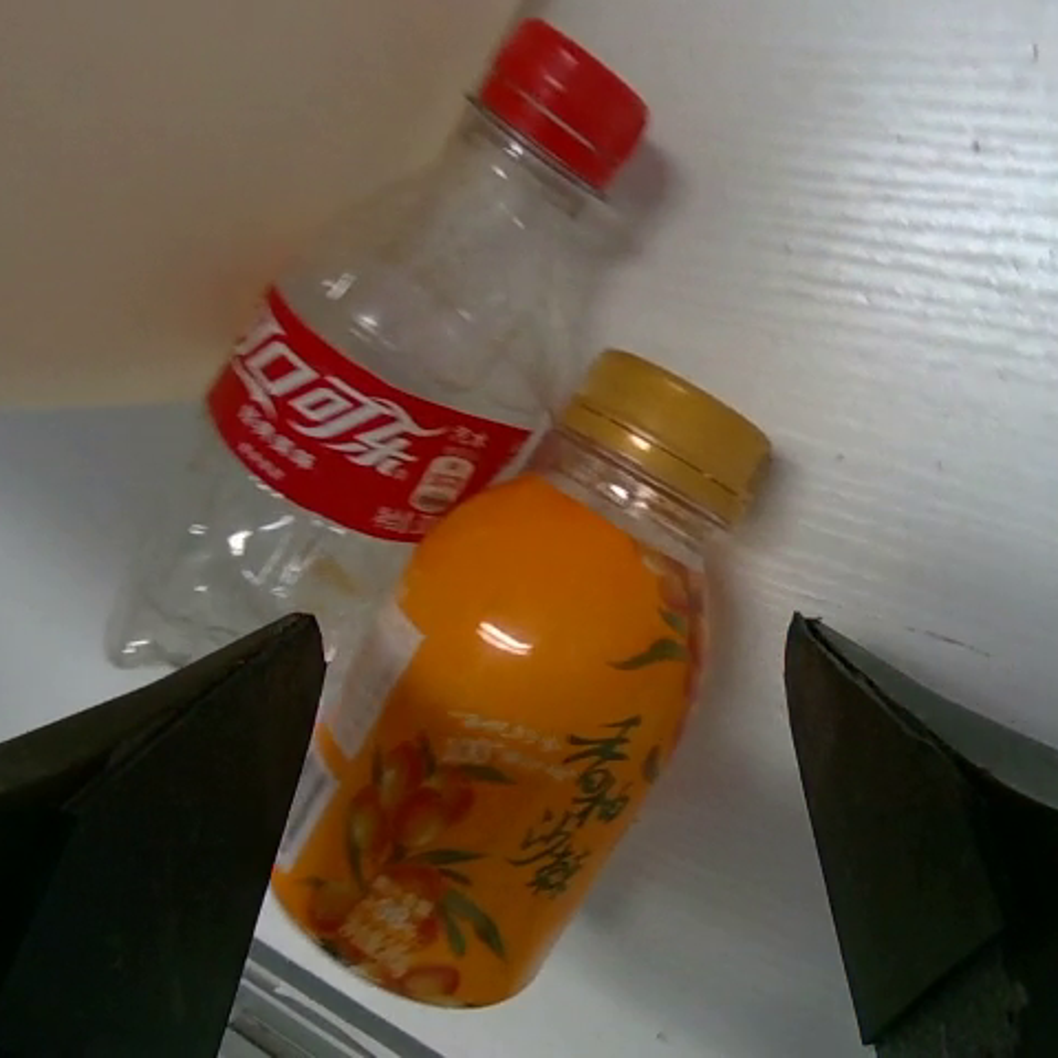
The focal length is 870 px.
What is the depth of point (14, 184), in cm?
12.6
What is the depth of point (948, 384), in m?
0.161
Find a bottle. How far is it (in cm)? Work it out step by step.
Location: (497, 732)
Edge pixels: (352, 966), (703, 392)
Apparent size = sqrt((703 - 352)^2 + (966 - 392)^2) = 673 px
Actual size: about 11.6 cm
Depth = focal length * actual size / apparent size = 870 * 11.6 / 673 = 15.0 cm
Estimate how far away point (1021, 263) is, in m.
0.154
